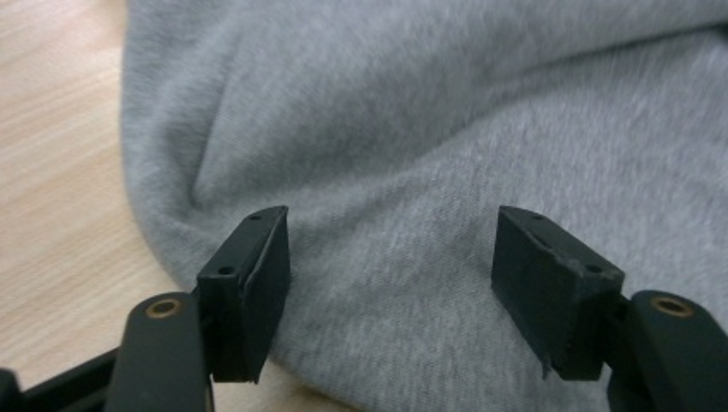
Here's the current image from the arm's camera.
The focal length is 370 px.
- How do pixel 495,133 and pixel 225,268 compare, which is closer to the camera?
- pixel 225,268
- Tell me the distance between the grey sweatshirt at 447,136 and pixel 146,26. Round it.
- approx. 12 cm
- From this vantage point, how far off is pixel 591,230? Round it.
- approx. 10 cm
